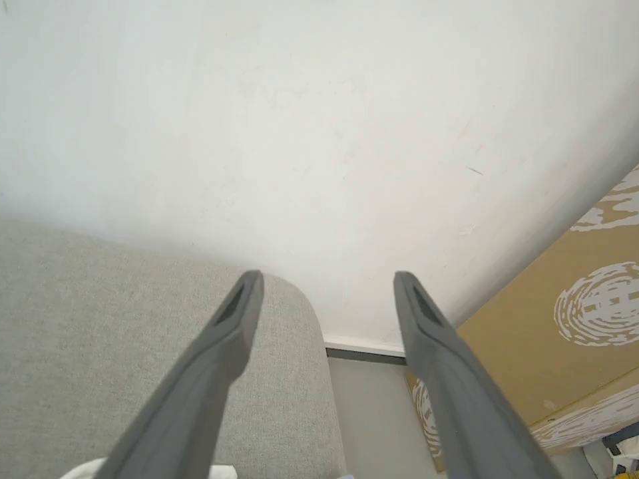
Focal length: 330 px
Which sits in front relative to the camera, the spot at pixel column 120, row 369 or the spot at pixel column 280, row 32?
[A] the spot at pixel column 280, row 32
[B] the spot at pixel column 120, row 369
B
Report the depth value at the spot at pixel column 6, row 157.
[A] 460 mm
[B] 771 mm
[C] 274 mm
[D] 164 mm
A
Estimate the distance that separates the spot at pixel column 120, row 369 and the brown cardboard box located at column 638, row 300.
[A] 1118 mm
[B] 394 mm
[C] 664 mm
C
